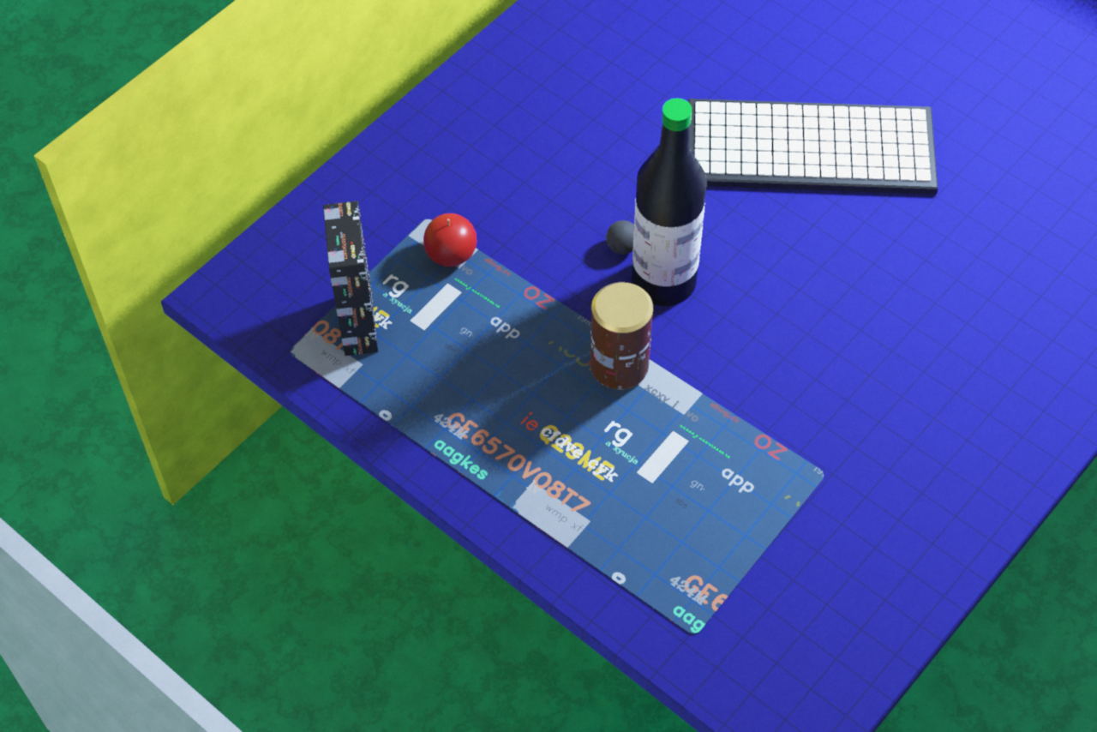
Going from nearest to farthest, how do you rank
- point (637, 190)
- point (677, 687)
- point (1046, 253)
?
point (677, 687) → point (637, 190) → point (1046, 253)

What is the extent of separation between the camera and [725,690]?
1864mm

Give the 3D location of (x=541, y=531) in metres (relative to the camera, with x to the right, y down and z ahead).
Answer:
(-0.008, 0.178, 1.964)

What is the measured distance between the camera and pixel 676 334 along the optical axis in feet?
6.895

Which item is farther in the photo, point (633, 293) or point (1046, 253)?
point (1046, 253)

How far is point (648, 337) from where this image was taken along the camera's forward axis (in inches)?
78.63

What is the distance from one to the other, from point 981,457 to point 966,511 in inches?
2.82

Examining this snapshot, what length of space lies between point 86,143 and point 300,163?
16.68 inches

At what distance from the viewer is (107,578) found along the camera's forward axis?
2654mm

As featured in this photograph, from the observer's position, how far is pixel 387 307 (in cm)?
212.3

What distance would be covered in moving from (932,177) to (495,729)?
0.958 metres

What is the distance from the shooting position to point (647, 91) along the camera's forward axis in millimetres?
2303

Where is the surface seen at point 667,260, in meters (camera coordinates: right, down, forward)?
(0.133, -0.118, 2.048)

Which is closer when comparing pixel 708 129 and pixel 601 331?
pixel 601 331

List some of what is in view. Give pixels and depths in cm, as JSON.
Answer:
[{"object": "ball", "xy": [620, 237], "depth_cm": 213.3}, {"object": "box", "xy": [350, 278], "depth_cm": 196.4}]

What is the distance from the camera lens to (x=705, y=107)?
226.5cm

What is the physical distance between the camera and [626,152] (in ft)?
7.379

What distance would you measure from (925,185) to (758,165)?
20.0 cm
